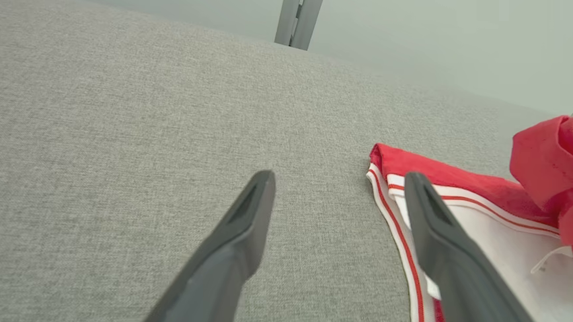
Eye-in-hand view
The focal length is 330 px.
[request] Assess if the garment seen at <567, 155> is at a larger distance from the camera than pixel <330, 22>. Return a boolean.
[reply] False
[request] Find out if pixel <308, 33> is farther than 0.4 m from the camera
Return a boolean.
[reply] True
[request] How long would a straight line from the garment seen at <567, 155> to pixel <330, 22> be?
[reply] 0.620 m
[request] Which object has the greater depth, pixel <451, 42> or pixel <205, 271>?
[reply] Pixel <451, 42>
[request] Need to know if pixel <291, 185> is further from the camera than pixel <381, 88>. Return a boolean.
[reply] False
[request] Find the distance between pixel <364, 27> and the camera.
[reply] 0.705 m
